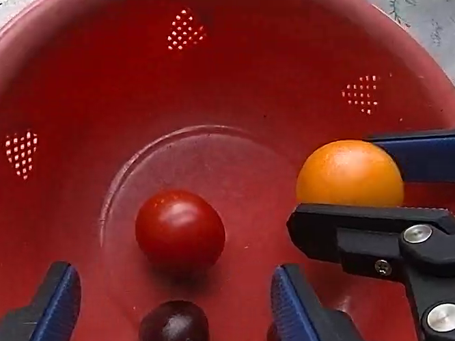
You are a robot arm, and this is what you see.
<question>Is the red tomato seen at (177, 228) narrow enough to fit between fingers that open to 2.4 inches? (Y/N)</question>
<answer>Y</answer>
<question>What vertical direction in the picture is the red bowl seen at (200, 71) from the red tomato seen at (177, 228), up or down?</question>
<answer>Up</answer>
